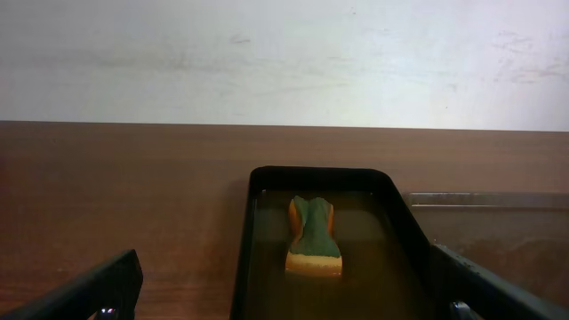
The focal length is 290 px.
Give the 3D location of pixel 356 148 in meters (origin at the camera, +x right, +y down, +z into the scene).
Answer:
(0.135, -0.025, 0.552)

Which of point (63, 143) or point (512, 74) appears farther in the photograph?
point (512, 74)

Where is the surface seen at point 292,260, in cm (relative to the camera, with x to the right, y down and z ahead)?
(0.7, 10.0, 29.1)

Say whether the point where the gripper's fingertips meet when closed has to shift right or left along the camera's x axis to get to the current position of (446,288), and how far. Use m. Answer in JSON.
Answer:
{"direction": "right", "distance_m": 0.048}

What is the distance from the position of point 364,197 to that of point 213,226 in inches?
8.20

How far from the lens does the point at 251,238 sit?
12.83 inches

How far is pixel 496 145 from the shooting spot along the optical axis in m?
0.596

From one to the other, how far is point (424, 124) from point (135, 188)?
59.3 cm

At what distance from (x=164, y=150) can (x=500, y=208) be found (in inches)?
21.09

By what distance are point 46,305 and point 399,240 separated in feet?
1.108

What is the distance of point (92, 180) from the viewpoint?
42.1 centimetres

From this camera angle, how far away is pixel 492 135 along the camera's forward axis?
63.7 centimetres

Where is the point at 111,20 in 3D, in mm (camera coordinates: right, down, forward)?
(-312, -251, 513)

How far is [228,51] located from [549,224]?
1.877ft

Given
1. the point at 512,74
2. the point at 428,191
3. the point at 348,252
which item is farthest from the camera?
the point at 512,74

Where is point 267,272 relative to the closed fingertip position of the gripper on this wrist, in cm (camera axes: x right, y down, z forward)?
(-1.8, 7.9, 19.7)

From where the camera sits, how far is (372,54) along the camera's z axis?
57.0 cm

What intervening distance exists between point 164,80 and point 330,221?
0.441 m

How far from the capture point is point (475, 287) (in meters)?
0.071

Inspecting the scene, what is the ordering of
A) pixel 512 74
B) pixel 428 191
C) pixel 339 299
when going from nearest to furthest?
1. pixel 339 299
2. pixel 428 191
3. pixel 512 74

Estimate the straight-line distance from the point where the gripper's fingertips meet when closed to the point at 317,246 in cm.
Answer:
21.0

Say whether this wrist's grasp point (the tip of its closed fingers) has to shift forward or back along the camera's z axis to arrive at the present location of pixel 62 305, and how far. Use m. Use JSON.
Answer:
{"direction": "back", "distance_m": 0.032}

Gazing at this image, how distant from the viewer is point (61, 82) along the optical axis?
1.829ft

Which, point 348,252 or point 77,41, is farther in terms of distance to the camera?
point 77,41

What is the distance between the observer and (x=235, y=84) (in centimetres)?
58.2

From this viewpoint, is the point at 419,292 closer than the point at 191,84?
Yes

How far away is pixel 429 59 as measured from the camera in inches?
22.85
